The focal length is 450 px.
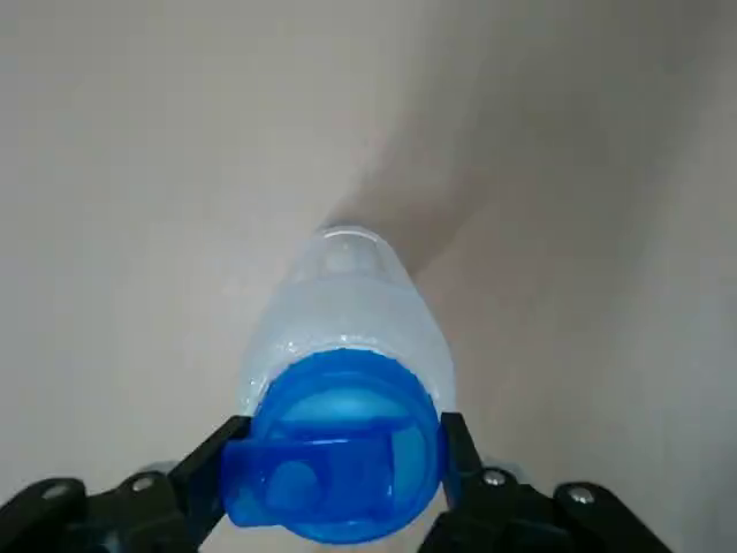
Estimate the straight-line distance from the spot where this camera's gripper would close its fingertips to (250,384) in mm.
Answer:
37

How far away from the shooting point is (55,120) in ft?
1.23

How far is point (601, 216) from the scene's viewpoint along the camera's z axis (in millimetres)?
384

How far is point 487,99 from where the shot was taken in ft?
1.20

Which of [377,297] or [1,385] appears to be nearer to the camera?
[377,297]

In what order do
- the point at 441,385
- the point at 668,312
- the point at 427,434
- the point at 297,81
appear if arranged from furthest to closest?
the point at 668,312, the point at 297,81, the point at 441,385, the point at 427,434

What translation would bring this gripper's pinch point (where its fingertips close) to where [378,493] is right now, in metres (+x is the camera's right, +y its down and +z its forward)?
(0.011, 0.012, -0.023)

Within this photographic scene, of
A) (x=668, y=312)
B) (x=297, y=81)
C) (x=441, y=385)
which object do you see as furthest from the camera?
(x=668, y=312)

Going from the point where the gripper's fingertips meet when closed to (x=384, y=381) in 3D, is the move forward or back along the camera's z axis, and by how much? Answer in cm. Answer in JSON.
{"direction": "back", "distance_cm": 2.0}

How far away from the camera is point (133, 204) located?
387mm

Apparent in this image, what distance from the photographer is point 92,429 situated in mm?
429

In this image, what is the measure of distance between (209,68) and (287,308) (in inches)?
11.16

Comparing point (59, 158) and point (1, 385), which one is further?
point (1, 385)

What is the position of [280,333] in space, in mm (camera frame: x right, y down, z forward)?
(-33, 18, 162)

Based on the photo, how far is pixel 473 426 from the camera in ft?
1.39

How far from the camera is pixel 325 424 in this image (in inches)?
5.15

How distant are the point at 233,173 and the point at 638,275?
1.199ft

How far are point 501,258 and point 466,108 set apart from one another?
5.11 inches

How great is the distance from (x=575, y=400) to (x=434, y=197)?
0.23m

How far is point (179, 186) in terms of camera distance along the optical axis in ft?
1.26

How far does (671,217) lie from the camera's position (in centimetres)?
38.3

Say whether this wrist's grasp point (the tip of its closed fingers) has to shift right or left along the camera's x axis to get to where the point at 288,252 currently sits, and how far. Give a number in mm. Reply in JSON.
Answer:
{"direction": "left", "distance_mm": 64}

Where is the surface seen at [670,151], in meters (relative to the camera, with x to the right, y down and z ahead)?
(0.253, -0.111, 0.372)

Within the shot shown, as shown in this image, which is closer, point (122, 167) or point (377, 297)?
point (377, 297)

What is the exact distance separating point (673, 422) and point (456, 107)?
0.35 m

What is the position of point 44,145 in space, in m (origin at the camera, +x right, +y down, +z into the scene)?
(-0.278, -0.117, 0.378)

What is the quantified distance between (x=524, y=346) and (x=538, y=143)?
178mm
